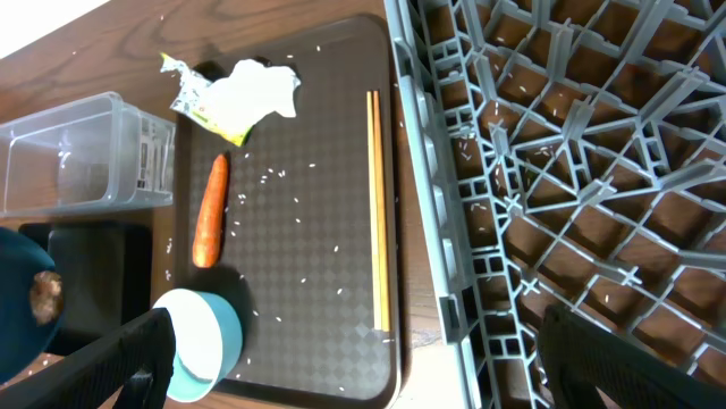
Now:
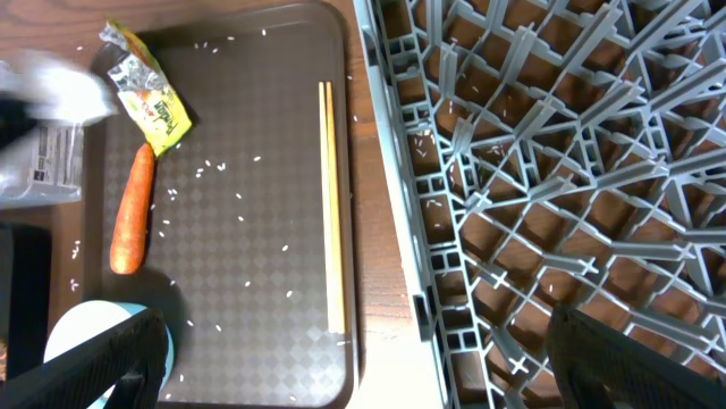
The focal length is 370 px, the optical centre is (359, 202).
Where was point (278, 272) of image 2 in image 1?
[330, 270]
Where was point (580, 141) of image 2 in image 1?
[640, 139]
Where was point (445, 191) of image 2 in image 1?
[487, 194]
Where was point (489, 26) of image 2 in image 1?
[535, 22]
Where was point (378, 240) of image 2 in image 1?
[422, 242]
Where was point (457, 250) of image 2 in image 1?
[500, 254]
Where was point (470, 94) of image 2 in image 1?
[517, 95]
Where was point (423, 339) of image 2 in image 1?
[450, 340]
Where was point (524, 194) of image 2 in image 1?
[574, 197]
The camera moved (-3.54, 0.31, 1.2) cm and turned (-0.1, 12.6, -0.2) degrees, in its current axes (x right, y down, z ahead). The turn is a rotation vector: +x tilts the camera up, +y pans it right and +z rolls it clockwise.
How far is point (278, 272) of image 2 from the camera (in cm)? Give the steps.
Match in image 1: (330, 270)
Lens distortion: small
Corrected for the turn = (330, 270) rotated by (0.1, -12.6, 0.2) degrees = (245, 272)
Parallax in x = 245 - 278 = -33 px
Pixels from centre = 245 - 359 = -114 px
Depth = (focal length * move right - pixels from centre * move ahead) / parallax = (370 * (-3.54) - (-114) * 1.2) / (-33) = (-1309.8 - (-136.8)) / (-33) = -1173 / (-33) = 35.5 cm
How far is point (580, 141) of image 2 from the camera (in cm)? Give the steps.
Match in image 1: (640, 139)
Lens distortion: small
Corrected for the turn = (640, 139) rotated by (0.1, -12.6, 0.2) degrees = (529, 147)
Parallax in x = 529 - 580 = -51 px
Pixels from centre = 529 - 359 = 170 px
Depth = (focal length * move right - pixels from centre * move ahead) / parallax = (370 * (-3.54) - 170 * 1.2) / (-51) = (-1309.8 - 204) / (-51) = -1513.8 / (-51) = 29.7 cm
